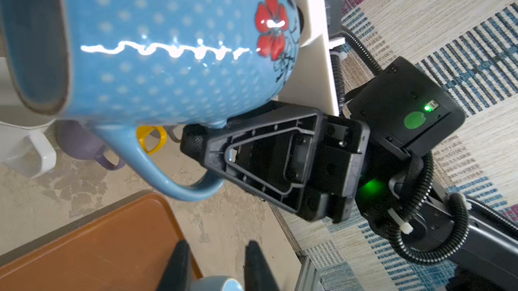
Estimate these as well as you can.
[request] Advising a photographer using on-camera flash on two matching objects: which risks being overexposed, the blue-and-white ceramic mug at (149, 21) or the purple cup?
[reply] The blue-and-white ceramic mug
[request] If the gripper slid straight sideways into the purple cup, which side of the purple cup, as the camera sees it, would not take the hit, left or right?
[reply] Left
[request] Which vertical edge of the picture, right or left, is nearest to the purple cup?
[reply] Left
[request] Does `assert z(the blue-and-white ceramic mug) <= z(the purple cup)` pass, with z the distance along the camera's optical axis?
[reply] Yes
